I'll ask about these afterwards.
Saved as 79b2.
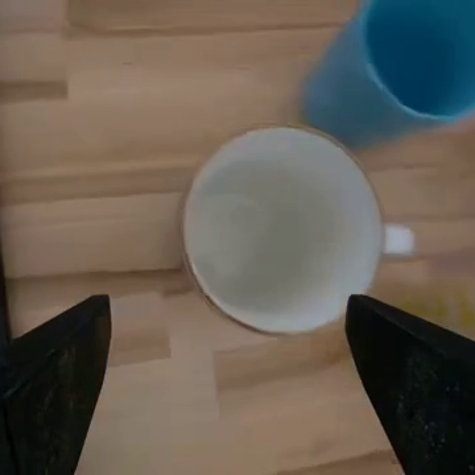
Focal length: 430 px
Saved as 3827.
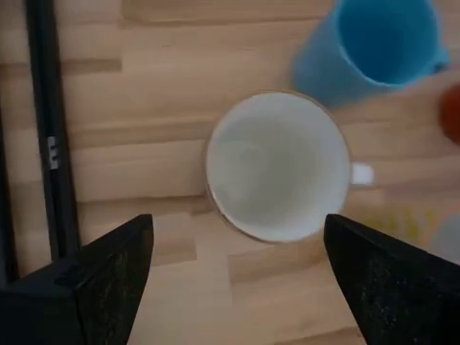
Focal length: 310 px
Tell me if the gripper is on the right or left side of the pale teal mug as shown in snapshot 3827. Left.
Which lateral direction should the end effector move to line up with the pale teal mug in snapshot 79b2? Right.
